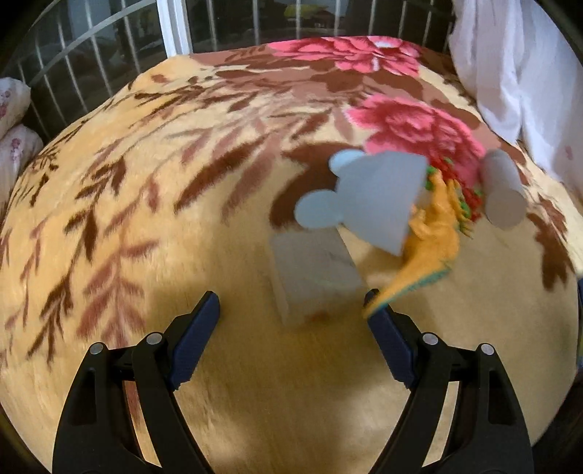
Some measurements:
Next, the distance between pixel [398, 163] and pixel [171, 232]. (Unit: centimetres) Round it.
15 centimetres.

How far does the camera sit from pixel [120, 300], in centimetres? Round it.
11 centimetres.

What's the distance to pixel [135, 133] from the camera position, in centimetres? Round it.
20 centimetres.

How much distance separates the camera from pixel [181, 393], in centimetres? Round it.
8 centimetres.

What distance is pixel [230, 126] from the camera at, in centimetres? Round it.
19 centimetres.

